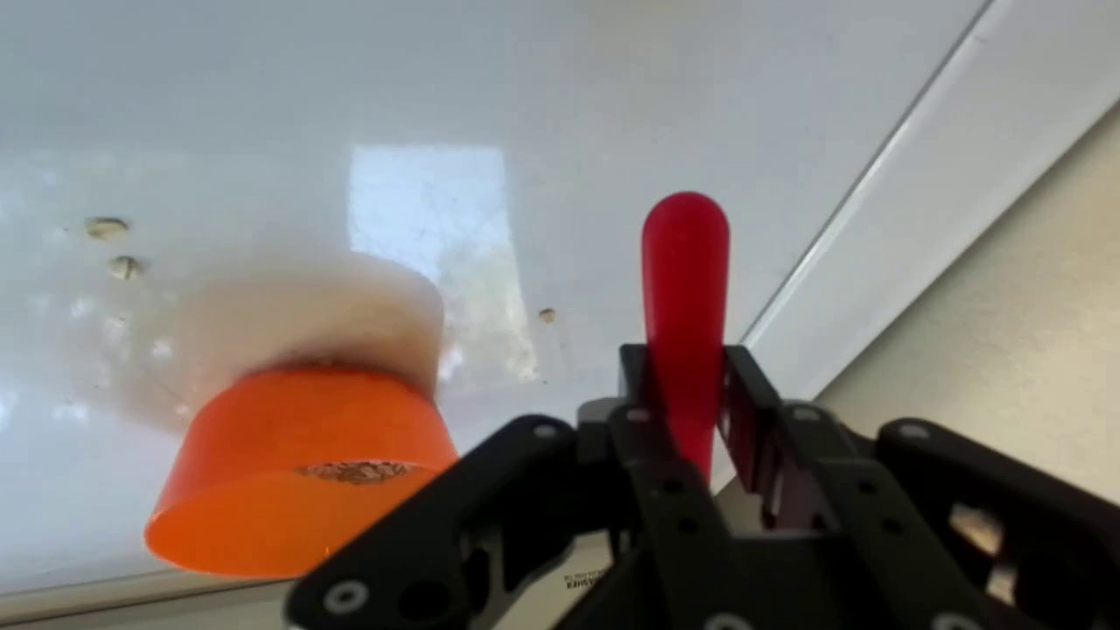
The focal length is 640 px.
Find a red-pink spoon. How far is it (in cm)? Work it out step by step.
Pixel: (685, 262)
Opposite edges: (646, 337), (723, 337)
Apparent span = 723 - 646 = 77 px
Real span: about 1.9 cm
Distance from the camera = focal length * real span / apparent span = 640 * 1.9 / 77 = 15.8 cm
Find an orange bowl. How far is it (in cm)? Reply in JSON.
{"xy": [306, 419], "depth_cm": 22.3}
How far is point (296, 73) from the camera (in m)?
0.158
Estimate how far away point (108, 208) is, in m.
0.175
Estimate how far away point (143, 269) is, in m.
0.194
